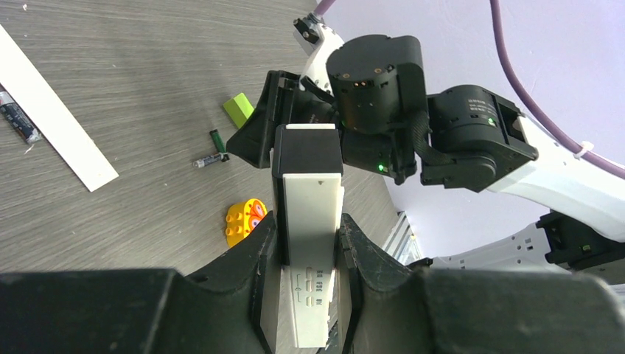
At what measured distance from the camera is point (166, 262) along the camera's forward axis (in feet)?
1.047

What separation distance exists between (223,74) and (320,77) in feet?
0.641

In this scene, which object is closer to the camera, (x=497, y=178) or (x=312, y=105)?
(x=497, y=178)

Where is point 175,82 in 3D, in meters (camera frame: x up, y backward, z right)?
(0.116, -0.385, -0.167)

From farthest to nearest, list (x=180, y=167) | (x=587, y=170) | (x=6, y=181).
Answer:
1. (x=180, y=167)
2. (x=587, y=170)
3. (x=6, y=181)

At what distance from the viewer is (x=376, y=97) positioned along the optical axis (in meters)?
0.226

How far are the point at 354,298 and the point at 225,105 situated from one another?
409 millimetres

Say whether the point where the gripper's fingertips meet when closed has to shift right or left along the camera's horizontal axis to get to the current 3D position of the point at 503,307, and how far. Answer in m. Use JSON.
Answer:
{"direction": "right", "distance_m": 0.023}

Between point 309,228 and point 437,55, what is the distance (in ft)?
2.397

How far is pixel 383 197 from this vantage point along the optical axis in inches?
31.85

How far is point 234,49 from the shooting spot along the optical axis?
0.489 m

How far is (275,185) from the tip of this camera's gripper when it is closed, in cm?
4.8

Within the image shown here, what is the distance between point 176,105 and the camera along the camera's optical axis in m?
0.377

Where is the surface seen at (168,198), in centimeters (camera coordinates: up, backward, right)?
(-2.2, -33.9, -15.4)

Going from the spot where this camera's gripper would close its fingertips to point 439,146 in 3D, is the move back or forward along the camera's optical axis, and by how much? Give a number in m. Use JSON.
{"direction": "forward", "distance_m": 0.108}

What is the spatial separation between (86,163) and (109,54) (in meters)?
0.123

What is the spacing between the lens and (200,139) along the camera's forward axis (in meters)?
0.393

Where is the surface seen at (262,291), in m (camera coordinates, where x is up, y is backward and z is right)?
(-0.029, -0.080, -0.013)

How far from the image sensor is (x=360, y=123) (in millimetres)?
247

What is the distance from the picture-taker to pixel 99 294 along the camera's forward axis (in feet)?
0.108

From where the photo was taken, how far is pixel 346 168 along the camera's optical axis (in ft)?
2.248

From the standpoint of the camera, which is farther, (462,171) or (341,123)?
(341,123)

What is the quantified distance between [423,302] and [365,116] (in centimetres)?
21.5

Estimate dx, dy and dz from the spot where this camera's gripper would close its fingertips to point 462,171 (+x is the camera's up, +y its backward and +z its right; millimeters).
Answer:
(23, -100, 121)

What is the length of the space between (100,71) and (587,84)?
2.667ft

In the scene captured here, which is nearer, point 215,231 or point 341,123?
point 341,123

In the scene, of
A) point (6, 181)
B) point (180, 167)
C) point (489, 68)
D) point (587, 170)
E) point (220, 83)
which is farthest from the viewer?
point (489, 68)
